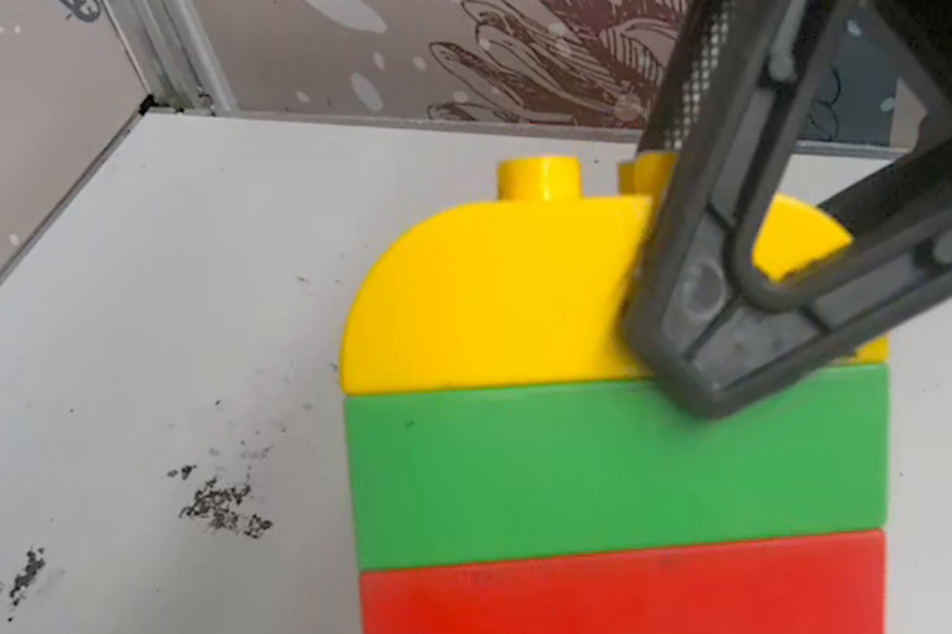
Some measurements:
Q1. Before I do anything, I need to know how wide the green brick is. Report lengths in mm.
A1. 18mm

Q2. how long the green brick is? Report lengths in mm.
A2. 62mm

Q3. From where this photo was taken, how far away is the green brick? Report lengths in mm.
A3. 110mm

